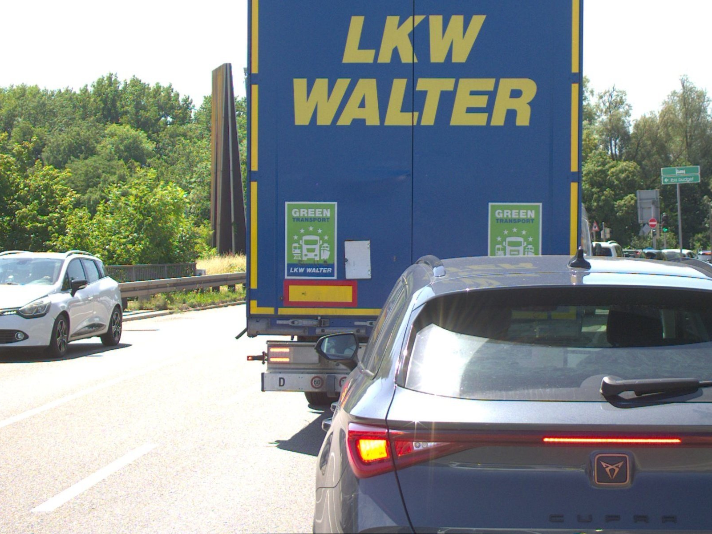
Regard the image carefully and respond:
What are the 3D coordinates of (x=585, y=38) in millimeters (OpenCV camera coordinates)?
(1710, -1688, 11341)

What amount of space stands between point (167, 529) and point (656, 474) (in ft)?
14.6

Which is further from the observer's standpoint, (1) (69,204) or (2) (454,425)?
(1) (69,204)

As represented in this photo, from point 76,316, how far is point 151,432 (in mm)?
9034

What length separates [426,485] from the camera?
13.8 ft

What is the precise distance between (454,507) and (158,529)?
14.0ft

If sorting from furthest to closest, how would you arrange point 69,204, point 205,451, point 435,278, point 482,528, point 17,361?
point 69,204 → point 17,361 → point 205,451 → point 435,278 → point 482,528

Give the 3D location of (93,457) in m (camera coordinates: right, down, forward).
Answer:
(-1.89, 1.37, 11.03)

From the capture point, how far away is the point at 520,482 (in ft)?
13.7

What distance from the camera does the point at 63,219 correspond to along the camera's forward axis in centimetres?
4550

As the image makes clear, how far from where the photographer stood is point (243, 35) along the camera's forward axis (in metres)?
11.6

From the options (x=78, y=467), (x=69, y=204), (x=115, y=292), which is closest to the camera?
(x=78, y=467)

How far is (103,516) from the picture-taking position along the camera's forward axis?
8439 mm

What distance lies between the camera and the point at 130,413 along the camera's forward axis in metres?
13.8

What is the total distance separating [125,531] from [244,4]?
4968 millimetres

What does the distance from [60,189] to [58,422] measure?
116 feet

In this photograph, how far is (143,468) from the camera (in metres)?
10.4

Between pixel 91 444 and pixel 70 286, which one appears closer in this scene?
pixel 91 444

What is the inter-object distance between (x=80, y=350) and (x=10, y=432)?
28.4ft

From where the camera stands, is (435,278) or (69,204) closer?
(435,278)

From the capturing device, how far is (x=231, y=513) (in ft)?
28.2

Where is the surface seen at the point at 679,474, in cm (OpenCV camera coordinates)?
(89, 57, 418)

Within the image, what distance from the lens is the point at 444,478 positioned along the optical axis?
13.8 ft
